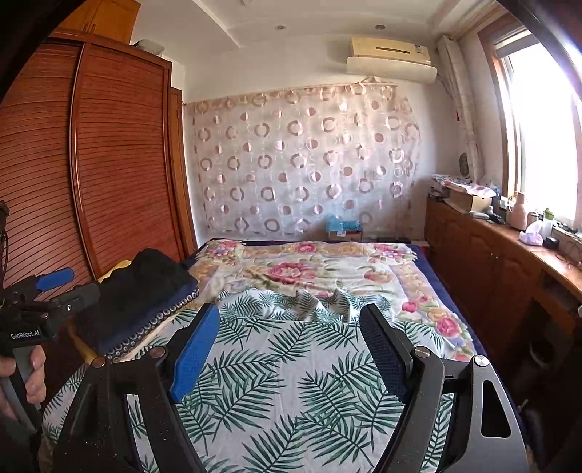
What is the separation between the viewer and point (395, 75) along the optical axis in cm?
138.0

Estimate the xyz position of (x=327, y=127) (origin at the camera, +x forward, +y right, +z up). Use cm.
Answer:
(162.9, 31.1, 99.9)

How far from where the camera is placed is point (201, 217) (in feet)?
6.660

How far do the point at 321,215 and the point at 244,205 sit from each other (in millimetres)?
668

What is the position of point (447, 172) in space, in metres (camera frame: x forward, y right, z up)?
(1.580, 1.405, 0.697)

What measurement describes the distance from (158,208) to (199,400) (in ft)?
3.443

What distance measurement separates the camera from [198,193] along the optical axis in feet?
6.385

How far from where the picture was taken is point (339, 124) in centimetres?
160.9

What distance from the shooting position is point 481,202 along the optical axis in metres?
1.119

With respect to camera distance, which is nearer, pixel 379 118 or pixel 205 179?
pixel 379 118

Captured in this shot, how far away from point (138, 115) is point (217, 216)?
50.82 inches

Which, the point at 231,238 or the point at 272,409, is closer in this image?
the point at 272,409

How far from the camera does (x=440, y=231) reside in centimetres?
165.1

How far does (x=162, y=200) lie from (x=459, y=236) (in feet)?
6.513

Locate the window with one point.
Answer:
(538, 127)

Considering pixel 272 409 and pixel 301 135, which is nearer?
pixel 272 409

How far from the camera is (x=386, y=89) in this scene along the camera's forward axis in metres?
1.427

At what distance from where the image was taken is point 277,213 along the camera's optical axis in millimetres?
1929
